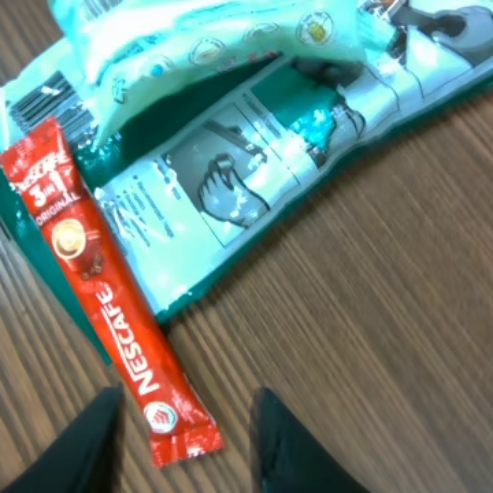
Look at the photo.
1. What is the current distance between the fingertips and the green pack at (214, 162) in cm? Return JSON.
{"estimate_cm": 11.3}
